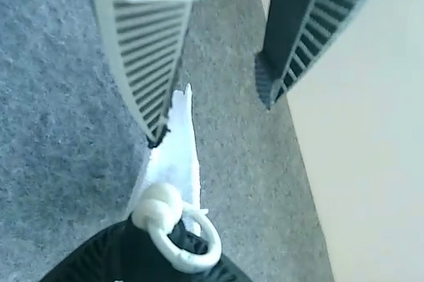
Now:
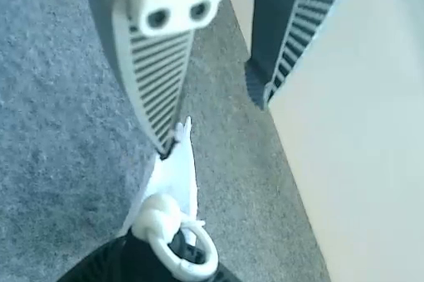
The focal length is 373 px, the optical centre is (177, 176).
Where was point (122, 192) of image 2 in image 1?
[130, 161]
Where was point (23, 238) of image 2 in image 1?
[29, 202]
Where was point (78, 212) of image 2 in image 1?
[85, 179]
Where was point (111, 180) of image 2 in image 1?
[119, 148]
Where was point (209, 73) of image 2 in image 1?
[225, 42]
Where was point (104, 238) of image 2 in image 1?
[110, 206]
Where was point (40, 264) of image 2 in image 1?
[45, 229]
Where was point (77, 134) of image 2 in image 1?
[87, 99]
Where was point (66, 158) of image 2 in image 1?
[75, 122]
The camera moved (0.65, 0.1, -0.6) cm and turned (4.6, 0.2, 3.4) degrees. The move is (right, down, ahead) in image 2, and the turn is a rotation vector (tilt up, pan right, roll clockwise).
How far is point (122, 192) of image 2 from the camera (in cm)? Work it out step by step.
Same point in image 1: (130, 161)
Lens distortion: small
Without the rotation = (130, 161) rotated by (-4.6, -0.2, -3.4) degrees = (129, 194)
Parallax in x = 129 - 122 = 7 px, too small to triangulate
Depth by eye ≈ 34.4 cm
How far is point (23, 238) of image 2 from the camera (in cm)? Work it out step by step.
Same point in image 1: (29, 202)
Lens distortion: small
Without the rotation = (29, 202) rotated by (-4.6, -0.2, -3.4) degrees = (29, 241)
Parallax in x = 29 - 23 = 6 px, too small to triangulate
Depth by eye ≈ 27.5 cm
